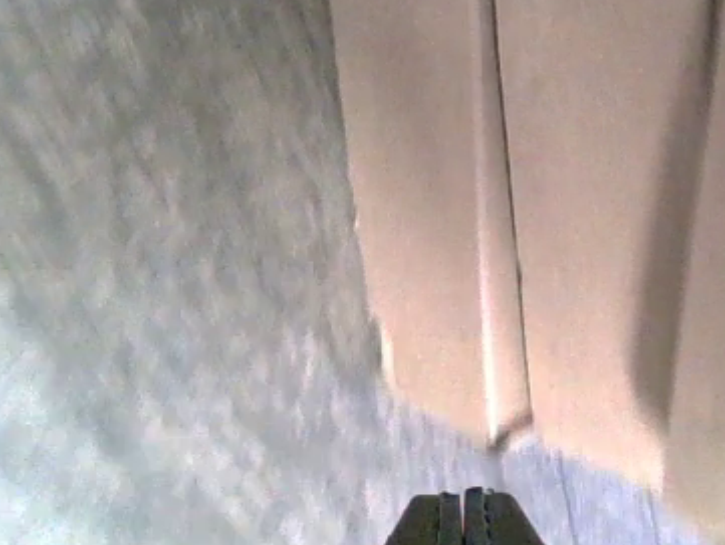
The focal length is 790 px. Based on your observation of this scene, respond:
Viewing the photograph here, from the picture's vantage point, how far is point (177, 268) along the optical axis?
5.12 inches

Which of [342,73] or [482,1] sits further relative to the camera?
[342,73]

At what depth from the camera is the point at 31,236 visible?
0.383 feet

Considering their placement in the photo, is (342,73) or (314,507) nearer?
(342,73)

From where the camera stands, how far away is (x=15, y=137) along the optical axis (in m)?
0.112

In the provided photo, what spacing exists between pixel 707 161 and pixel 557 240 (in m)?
0.031

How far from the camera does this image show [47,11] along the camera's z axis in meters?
0.109

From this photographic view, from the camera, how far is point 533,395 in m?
0.132

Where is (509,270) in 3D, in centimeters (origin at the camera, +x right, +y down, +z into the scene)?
(2.3, 0.0, 12.2)

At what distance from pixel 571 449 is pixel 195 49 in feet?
0.287

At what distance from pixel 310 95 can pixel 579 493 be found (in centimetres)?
13.9

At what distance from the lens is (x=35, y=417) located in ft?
0.409

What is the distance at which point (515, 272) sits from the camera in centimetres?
12.3

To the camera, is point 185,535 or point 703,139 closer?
point 703,139

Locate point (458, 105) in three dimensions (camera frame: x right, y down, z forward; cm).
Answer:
(1.4, -2.4, 11.3)

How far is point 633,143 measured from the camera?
3.66 inches

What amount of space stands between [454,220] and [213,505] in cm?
6.9

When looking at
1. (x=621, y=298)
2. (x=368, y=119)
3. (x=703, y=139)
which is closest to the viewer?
(x=703, y=139)

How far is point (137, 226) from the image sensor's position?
4.90 inches

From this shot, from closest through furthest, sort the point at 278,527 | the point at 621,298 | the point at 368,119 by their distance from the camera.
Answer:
the point at 621,298 < the point at 368,119 < the point at 278,527

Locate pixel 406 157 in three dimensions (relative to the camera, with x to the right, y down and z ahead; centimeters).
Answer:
(0.7, -1.9, 12.7)

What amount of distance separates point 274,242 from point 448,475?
7.6 cm

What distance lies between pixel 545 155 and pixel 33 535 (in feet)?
0.322
